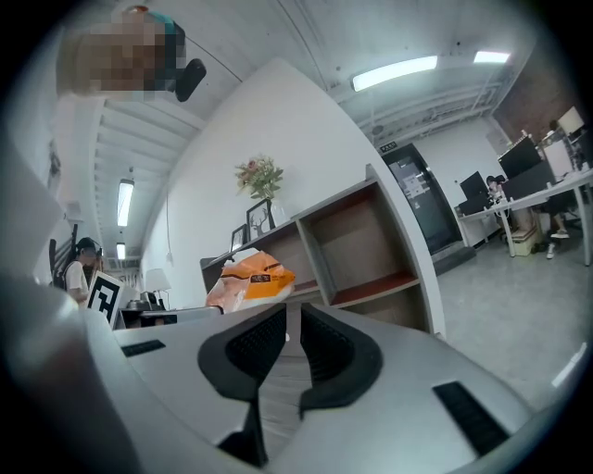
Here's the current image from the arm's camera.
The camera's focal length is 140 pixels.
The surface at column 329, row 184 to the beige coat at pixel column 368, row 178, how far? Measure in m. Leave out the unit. not in frame
